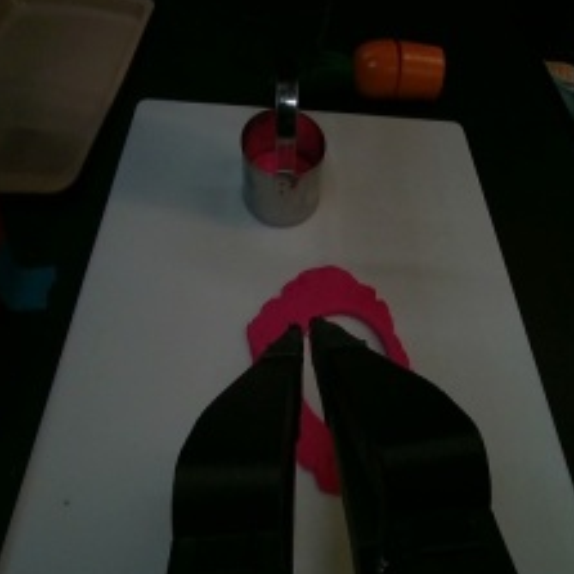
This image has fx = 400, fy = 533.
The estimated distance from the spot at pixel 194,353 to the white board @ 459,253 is 18 centimetres.
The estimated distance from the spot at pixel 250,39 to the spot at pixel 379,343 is 27 centimetres.
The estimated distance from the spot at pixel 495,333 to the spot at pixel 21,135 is 36 centimetres.
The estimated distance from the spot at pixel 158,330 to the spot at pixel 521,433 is 21 centimetres.
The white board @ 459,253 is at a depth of 28 centimetres.
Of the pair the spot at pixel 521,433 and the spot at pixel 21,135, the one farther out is the spot at pixel 21,135.
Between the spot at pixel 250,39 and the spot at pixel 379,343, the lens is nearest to the spot at pixel 379,343.
